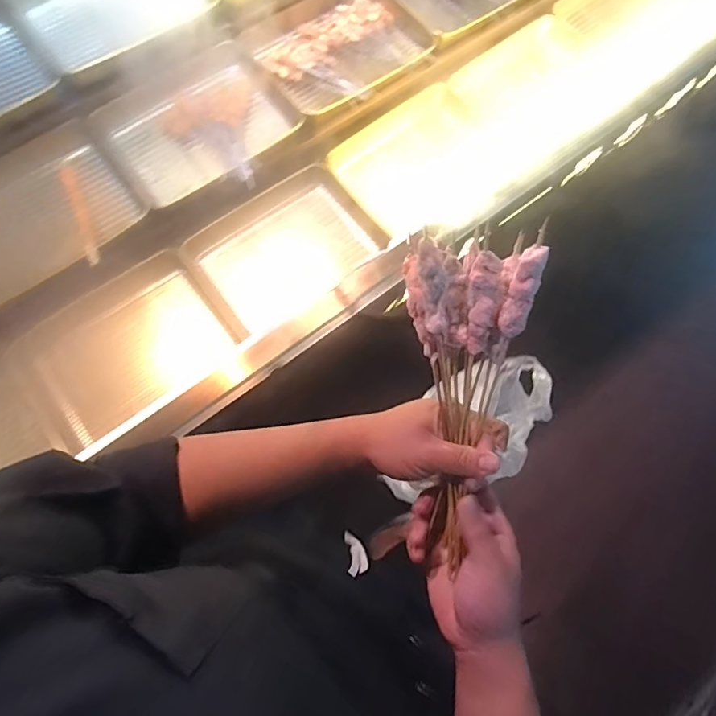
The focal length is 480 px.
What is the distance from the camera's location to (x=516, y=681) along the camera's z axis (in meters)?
0.405

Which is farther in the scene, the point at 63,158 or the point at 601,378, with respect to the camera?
the point at 601,378

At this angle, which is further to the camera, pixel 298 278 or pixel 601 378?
pixel 601 378

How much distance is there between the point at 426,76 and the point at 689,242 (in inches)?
46.51

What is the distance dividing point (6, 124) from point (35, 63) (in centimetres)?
25.2

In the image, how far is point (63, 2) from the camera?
92.9 centimetres

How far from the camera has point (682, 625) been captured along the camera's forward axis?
1.567 m

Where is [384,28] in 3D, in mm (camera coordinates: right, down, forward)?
(57, -740, 1018)

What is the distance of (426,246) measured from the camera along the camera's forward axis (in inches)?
13.75

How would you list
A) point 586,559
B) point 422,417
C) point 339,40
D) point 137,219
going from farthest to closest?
point 586,559, point 339,40, point 137,219, point 422,417

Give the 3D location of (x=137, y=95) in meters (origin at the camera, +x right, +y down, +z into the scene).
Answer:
(-0.443, -0.530, 0.914)

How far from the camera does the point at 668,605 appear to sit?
1.587 meters

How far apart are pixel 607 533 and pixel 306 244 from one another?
4.566 ft

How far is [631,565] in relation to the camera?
5.358 ft

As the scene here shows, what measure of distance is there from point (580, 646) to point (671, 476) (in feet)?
1.974

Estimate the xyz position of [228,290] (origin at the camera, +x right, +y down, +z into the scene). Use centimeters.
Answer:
(-28.2, -15.1, 103.4)

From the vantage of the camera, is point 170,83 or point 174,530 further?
point 170,83

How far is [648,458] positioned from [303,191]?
1.421 m

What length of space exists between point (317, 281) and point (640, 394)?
1.227 meters

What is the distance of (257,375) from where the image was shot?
0.776 m

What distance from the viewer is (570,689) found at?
5.149 ft

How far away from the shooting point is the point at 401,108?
1.065 meters

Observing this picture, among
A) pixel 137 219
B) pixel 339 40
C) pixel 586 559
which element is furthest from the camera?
pixel 586 559
